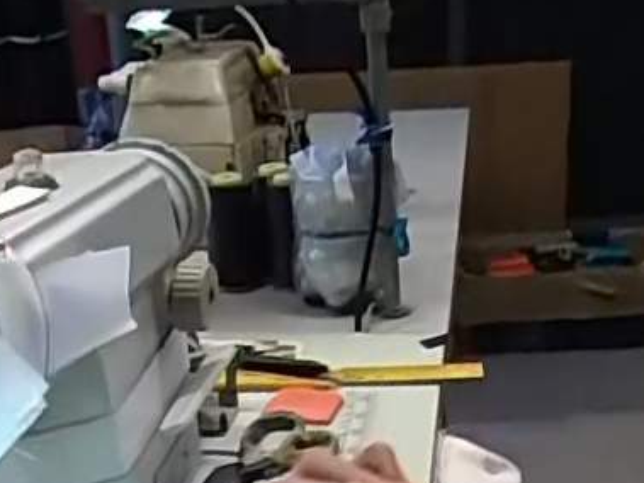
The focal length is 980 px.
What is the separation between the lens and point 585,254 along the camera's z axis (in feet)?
9.053

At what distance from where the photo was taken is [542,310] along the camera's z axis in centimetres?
259.9

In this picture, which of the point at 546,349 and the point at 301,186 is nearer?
the point at 301,186

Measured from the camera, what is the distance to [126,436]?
52.5 cm

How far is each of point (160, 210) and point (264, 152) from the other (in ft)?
1.982

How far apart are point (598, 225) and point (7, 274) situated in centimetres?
264.3

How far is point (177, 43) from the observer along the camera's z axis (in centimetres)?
124.4

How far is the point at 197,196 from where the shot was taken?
0.661m

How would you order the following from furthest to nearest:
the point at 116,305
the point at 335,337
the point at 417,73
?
the point at 417,73, the point at 335,337, the point at 116,305

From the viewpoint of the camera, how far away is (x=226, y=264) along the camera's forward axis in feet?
3.449

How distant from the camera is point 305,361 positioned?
2.559 feet

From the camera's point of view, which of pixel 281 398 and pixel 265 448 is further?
pixel 281 398

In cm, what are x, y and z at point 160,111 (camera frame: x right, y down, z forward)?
(-18.6, -15.0, 113.0)

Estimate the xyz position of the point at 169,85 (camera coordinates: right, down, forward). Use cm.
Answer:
(-17.3, -17.6, 111.1)

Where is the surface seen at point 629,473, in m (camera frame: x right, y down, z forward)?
(0.646, 0.488, 2.037)

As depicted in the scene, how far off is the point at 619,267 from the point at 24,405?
2500mm

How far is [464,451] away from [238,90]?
0.636 meters

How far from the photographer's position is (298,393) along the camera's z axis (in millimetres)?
738

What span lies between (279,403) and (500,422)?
159.4 centimetres

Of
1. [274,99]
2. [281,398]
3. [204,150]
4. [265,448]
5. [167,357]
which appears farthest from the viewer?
[274,99]

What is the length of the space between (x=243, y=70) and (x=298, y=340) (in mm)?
511

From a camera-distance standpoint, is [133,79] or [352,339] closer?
[352,339]

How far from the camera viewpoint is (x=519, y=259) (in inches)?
110.37
